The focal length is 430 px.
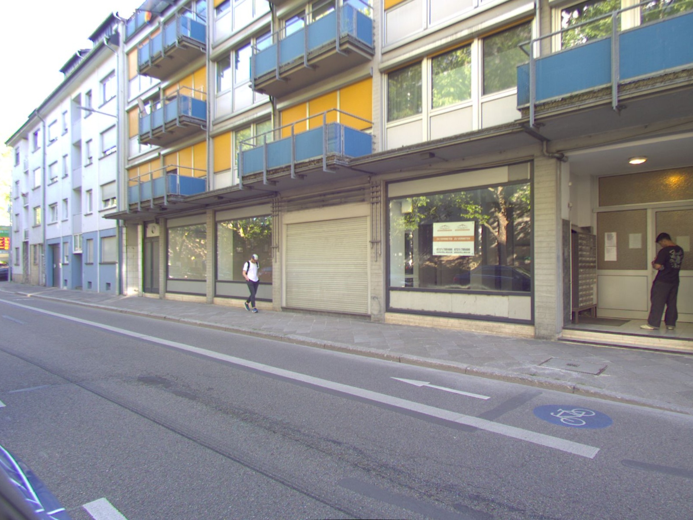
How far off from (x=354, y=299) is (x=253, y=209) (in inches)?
205

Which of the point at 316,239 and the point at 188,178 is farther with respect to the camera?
the point at 188,178

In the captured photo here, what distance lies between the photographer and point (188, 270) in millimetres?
19452

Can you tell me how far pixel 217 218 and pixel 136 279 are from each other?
8.60m

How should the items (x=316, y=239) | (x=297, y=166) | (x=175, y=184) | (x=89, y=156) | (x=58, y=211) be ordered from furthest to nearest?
(x=58, y=211), (x=89, y=156), (x=175, y=184), (x=316, y=239), (x=297, y=166)

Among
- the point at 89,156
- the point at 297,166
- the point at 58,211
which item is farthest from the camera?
the point at 58,211

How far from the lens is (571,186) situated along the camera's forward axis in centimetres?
816

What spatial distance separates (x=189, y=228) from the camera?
17.9 meters

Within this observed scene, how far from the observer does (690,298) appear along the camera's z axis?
8201mm

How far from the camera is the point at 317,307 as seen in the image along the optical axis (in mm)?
12133

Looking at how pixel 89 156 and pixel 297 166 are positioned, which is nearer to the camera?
pixel 297 166

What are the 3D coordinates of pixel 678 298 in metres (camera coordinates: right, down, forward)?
(5.84, 0.65, 7.35)

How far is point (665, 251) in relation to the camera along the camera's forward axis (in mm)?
7336

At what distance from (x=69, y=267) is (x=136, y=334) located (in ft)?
71.5

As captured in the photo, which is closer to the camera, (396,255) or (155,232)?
(396,255)

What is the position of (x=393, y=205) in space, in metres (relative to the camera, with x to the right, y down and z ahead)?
(1.19, -1.32, 10.63)

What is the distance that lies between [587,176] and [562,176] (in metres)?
2.00

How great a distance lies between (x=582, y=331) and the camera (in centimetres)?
756

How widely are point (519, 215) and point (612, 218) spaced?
23.3 ft

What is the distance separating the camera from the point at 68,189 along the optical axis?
28.4m

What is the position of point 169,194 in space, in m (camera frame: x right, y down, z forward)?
(-6.07, -2.20, 15.13)

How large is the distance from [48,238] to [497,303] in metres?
33.8

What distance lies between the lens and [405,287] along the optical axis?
10843 millimetres
